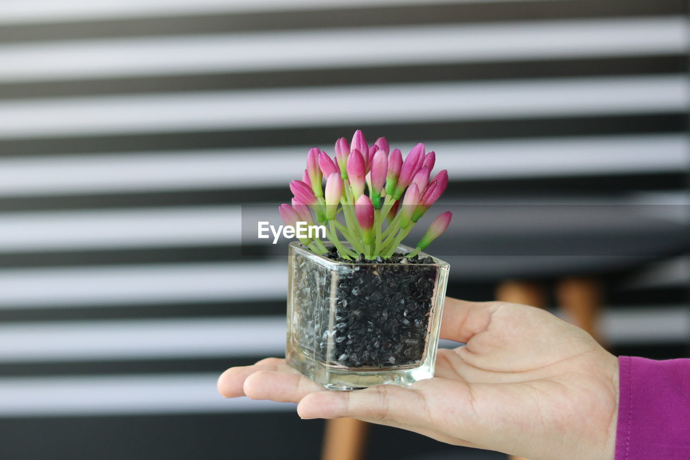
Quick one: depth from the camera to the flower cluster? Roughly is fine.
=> 42 centimeters.
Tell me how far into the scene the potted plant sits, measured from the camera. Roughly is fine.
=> 43 centimeters.
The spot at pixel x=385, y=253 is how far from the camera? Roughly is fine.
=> 45 centimeters.
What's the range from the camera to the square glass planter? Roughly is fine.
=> 43 centimeters.
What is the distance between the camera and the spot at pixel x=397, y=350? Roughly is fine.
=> 44 centimeters.
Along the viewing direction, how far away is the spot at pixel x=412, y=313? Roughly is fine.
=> 44 centimeters.
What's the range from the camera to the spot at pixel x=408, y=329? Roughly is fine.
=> 44 centimeters.
